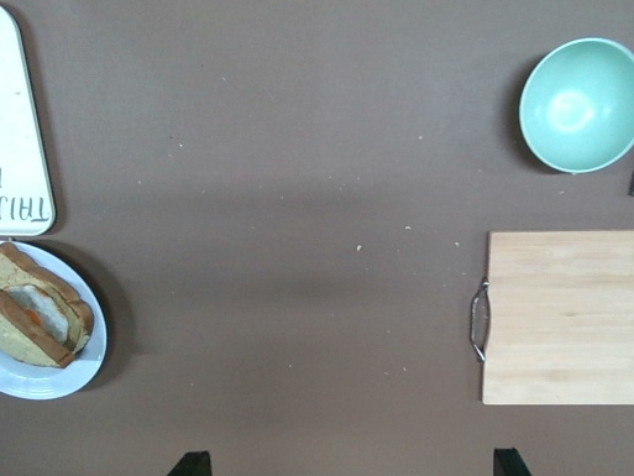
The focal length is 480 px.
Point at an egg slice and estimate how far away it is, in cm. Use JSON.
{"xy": [38, 306], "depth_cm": 58.4}
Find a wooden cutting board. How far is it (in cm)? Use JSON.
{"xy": [582, 324], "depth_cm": 60.9}
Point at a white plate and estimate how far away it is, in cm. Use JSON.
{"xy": [19, 380], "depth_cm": 64.6}
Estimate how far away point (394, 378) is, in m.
0.655
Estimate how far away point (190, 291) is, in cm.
62.8
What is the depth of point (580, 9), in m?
0.516
